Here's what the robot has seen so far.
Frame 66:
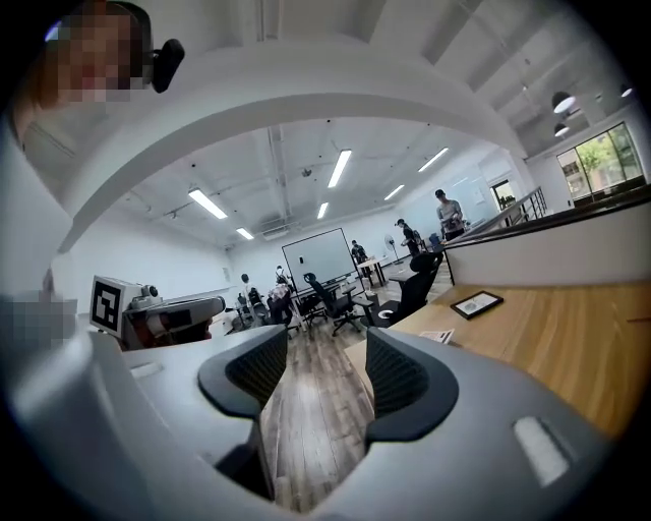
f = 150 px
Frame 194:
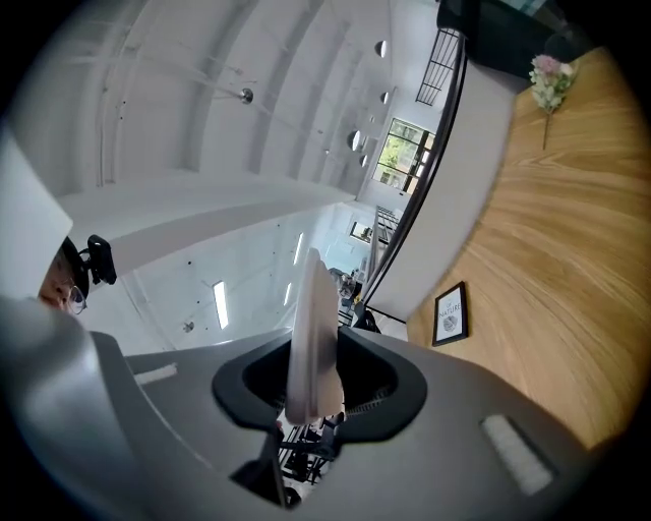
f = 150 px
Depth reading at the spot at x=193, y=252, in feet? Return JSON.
{"value_ft": 8.0}

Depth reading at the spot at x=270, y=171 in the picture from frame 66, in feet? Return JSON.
{"value_ft": 10.6}

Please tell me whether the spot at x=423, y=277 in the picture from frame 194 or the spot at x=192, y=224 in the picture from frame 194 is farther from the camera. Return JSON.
{"value": "spot at x=192, y=224 in the picture from frame 194"}

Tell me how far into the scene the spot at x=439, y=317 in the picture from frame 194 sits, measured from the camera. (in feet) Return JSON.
{"value_ft": 1.6}

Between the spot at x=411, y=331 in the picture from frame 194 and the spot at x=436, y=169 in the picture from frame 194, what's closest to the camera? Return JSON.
{"value": "spot at x=436, y=169 in the picture from frame 194"}

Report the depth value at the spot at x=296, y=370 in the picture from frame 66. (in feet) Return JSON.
{"value_ft": 5.9}

